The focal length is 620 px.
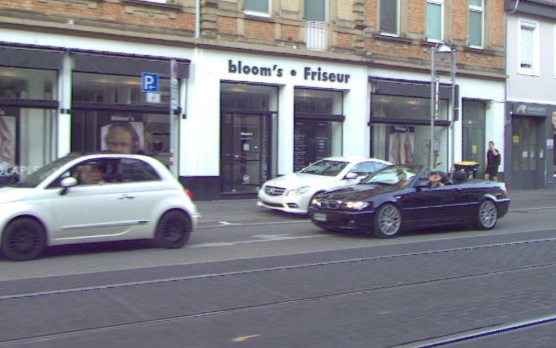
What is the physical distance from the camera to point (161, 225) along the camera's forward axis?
9777 mm

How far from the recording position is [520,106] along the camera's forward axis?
1016 inches

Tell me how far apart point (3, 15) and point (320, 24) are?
32.0 feet

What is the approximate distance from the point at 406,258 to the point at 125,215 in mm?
4113

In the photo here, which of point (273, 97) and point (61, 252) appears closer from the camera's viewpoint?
point (61, 252)

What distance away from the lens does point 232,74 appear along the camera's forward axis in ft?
58.7

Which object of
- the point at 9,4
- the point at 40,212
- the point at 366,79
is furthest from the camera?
the point at 366,79

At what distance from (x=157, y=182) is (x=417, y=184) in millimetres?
4940

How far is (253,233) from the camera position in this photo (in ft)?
36.7

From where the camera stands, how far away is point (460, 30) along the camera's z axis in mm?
23776

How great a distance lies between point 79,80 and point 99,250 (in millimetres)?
9075

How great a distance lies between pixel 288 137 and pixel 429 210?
7764 mm

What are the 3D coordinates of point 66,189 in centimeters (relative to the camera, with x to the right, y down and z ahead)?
(-305, 22, 881)

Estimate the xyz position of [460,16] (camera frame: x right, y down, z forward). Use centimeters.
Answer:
(683, -572, 2374)

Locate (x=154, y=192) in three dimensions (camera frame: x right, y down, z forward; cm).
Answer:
(-193, 27, 959)

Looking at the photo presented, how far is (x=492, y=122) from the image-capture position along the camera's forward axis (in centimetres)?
2501

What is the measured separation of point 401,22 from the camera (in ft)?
72.2

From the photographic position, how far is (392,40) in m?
21.8

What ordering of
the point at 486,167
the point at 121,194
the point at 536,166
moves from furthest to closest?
1. the point at 536,166
2. the point at 486,167
3. the point at 121,194

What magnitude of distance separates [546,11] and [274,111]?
46.5 feet

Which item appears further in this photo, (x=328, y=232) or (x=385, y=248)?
(x=328, y=232)

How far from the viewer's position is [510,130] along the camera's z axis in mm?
28277

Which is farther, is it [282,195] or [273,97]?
[273,97]
